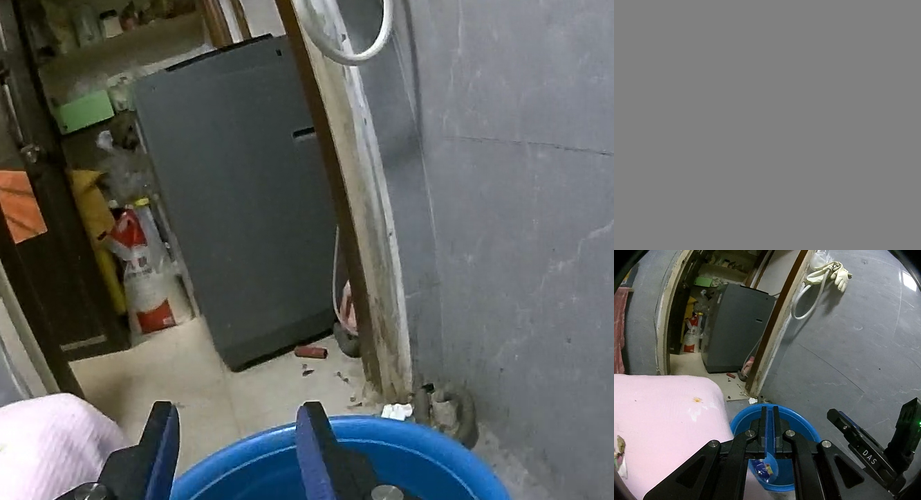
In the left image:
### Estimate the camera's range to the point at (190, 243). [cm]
Its depth is about 105 cm.

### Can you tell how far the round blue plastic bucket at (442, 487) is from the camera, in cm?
The camera is 26 cm from the round blue plastic bucket at (442, 487).

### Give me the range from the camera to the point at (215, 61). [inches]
I'd say 39 in.

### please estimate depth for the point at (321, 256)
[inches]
The camera is 46 in from the point at (321, 256).

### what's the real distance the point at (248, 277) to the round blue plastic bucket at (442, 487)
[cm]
About 91 cm, straight-line.

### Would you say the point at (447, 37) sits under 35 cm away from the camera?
nope

